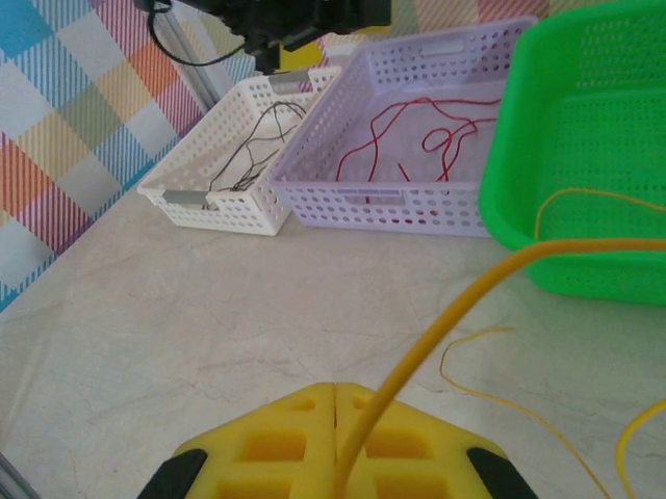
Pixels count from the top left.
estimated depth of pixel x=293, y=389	37.7 centimeters
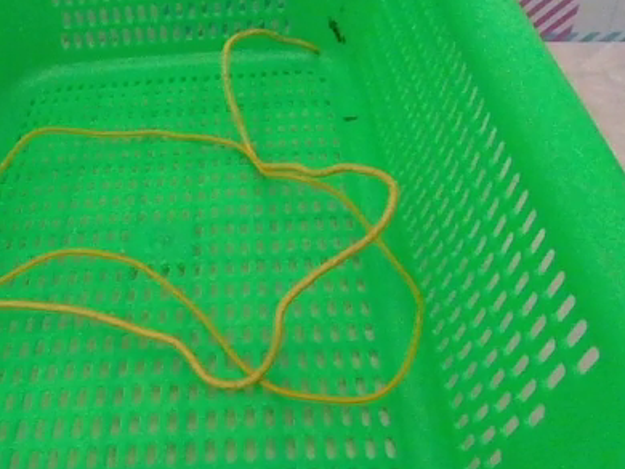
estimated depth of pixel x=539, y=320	16.2 centimeters
